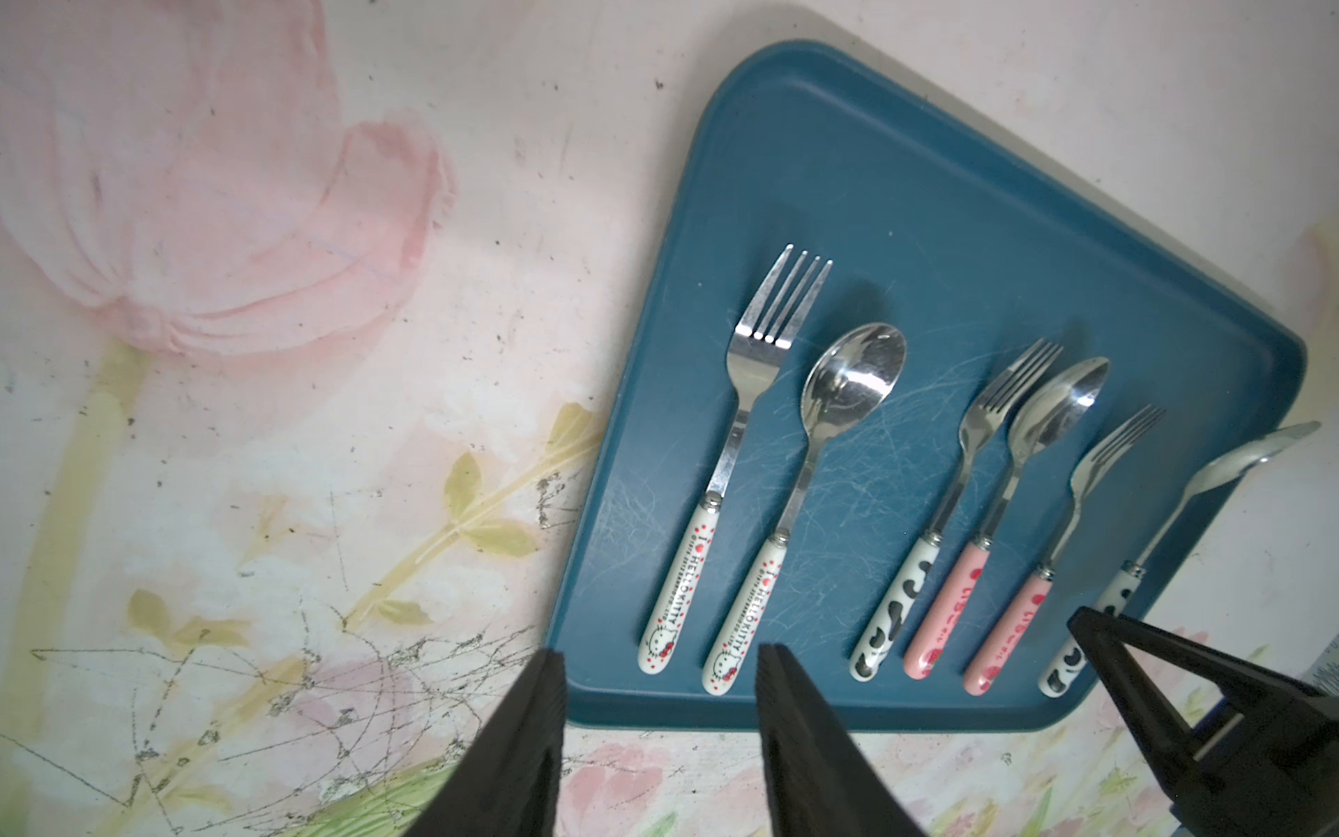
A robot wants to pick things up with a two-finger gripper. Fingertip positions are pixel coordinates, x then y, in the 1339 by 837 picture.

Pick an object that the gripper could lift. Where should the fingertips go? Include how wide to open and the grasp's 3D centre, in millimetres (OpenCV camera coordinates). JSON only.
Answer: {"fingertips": [[913, 514], [995, 543]], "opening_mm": 63, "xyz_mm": [151, 58, 242]}

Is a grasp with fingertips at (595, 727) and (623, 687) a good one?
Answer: Yes

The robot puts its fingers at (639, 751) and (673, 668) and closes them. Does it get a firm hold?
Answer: Yes

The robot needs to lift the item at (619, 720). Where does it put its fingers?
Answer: [[639, 748], [676, 672]]

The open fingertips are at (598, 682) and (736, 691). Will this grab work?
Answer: No

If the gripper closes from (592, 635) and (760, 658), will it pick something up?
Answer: No

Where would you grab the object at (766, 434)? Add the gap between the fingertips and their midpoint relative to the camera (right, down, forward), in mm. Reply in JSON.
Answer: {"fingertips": [[678, 475], [810, 515]], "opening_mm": 69, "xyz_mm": [37, 35, 204]}

